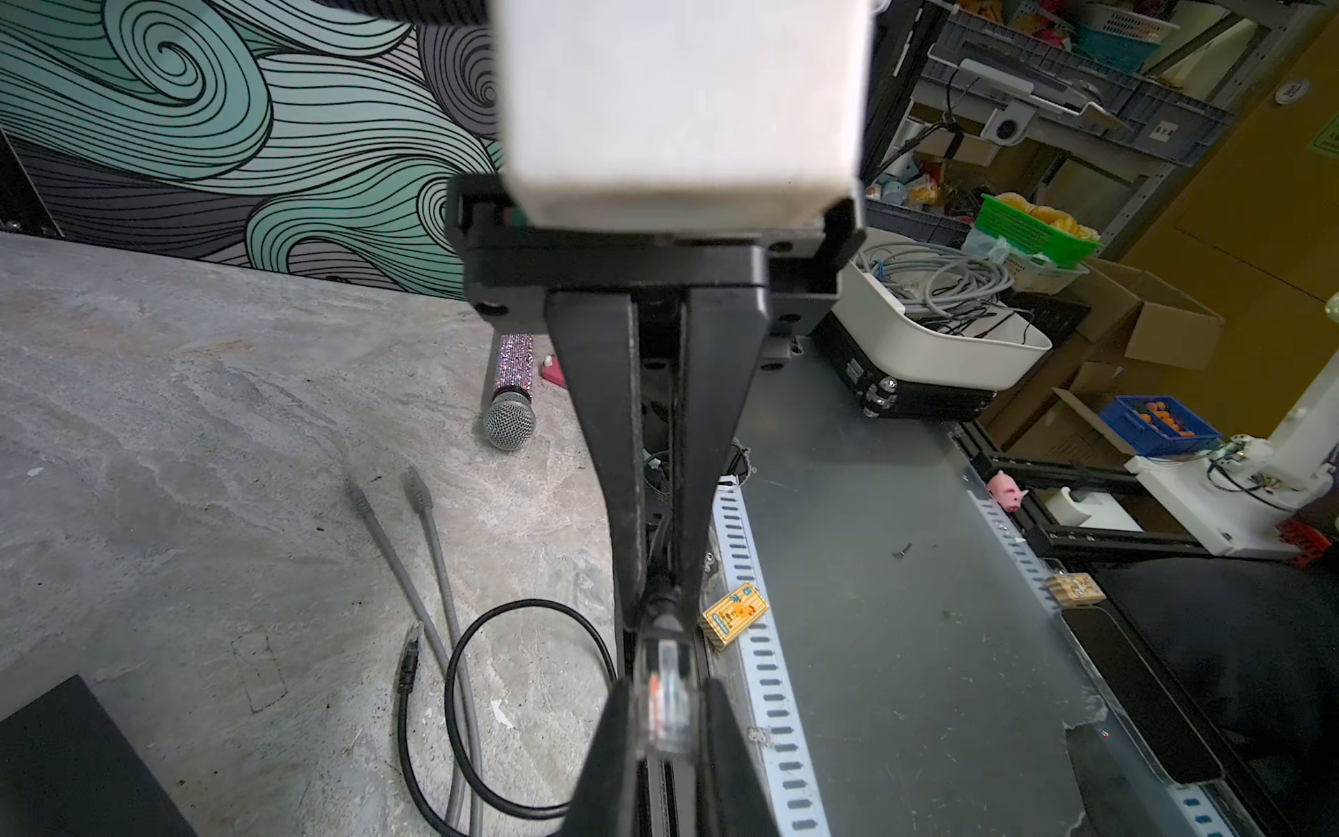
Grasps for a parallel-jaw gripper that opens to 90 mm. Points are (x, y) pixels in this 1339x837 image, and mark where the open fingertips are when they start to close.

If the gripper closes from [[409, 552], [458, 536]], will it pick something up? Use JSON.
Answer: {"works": true}

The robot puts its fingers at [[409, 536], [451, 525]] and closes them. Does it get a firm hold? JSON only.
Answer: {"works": true}

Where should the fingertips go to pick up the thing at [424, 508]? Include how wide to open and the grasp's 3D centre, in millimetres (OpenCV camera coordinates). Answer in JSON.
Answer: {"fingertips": [[400, 519], [453, 503]], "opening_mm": 44, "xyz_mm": [-207, 68, 420]}

